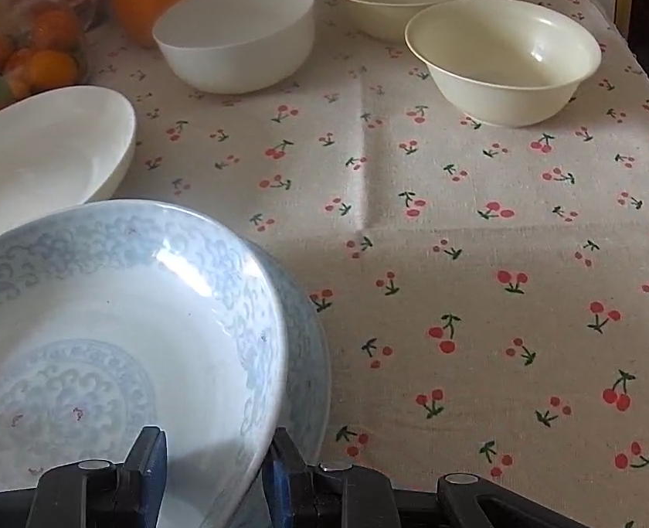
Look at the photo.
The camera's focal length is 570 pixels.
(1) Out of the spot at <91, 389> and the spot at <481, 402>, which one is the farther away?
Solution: the spot at <481, 402>
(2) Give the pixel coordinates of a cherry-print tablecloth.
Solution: <521, 247>
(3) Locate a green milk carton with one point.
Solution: no green milk carton in this image
